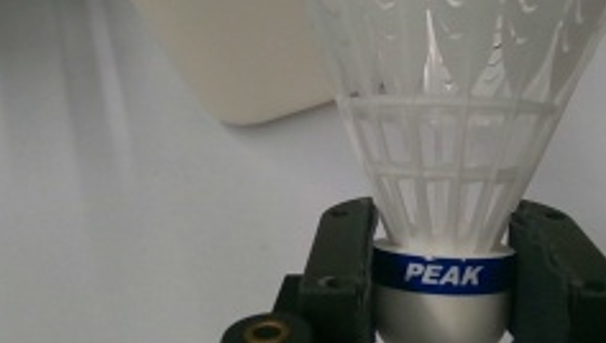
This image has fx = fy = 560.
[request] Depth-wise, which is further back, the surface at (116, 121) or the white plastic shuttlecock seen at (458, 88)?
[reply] surface at (116, 121)
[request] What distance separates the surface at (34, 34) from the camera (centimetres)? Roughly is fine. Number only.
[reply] 38
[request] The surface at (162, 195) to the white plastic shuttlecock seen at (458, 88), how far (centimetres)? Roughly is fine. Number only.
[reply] 26
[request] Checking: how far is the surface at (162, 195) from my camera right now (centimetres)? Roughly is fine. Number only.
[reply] 30
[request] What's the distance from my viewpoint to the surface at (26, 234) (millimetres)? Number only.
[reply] 306
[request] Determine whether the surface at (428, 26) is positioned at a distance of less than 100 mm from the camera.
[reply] Yes.
